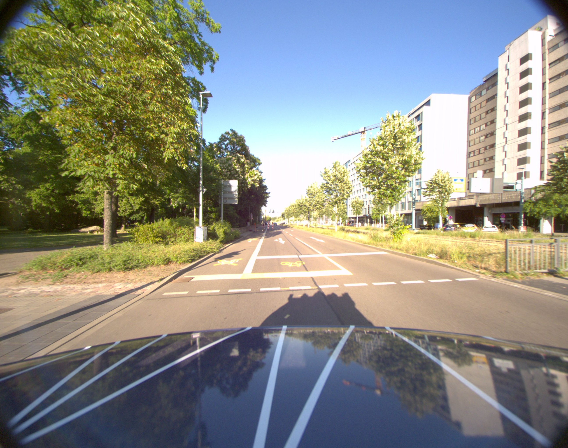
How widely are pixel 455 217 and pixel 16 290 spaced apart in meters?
58.1

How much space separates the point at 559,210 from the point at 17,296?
4134 cm

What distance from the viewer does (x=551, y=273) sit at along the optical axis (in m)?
5.10

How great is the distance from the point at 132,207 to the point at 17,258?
1937 centimetres

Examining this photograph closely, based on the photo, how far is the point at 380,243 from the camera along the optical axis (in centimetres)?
1203

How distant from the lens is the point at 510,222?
3790 cm

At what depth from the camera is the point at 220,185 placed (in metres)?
17.5

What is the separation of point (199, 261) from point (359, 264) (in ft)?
21.1

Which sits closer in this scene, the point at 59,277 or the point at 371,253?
the point at 59,277

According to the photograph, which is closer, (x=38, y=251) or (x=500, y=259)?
(x=500, y=259)

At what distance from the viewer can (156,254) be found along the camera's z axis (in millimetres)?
7178

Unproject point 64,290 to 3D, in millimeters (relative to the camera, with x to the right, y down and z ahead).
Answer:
(-5517, 1604, 4999)

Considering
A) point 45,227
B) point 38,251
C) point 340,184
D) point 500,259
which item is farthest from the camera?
point 45,227

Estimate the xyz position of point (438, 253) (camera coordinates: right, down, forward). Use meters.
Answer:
(5.74, 1.01, 7.47)

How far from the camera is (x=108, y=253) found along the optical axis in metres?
7.12

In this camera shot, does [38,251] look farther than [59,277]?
Yes

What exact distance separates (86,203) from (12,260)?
70.0 feet

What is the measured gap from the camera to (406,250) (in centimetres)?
908

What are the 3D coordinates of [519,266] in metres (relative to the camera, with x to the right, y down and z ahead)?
(6.51, 1.13, 5.55)

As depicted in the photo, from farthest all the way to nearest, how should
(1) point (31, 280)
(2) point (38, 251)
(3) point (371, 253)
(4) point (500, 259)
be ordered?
(2) point (38, 251), (3) point (371, 253), (4) point (500, 259), (1) point (31, 280)

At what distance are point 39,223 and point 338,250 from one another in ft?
164

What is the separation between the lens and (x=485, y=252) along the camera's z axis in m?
8.04

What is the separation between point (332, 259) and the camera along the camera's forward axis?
28.8 feet
